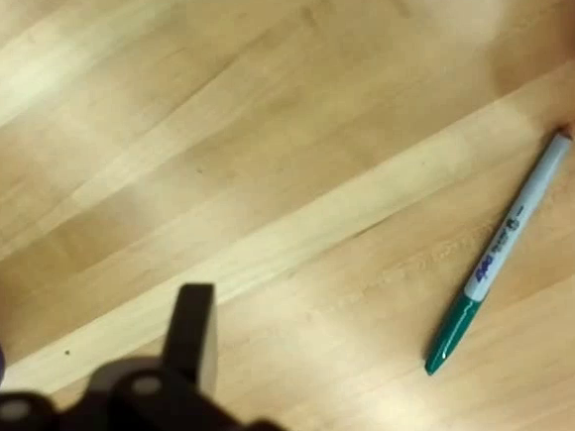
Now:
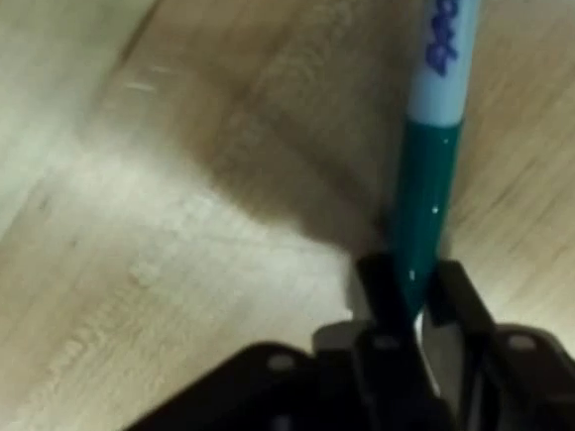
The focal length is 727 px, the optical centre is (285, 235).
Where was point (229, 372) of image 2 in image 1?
on the gripper
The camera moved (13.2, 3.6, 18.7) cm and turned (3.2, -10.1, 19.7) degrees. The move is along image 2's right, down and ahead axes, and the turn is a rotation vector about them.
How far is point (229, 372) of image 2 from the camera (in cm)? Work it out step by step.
Match in image 1: it moves with the camera, so can't triangulate
Depth by eye ≈ 11.6 cm
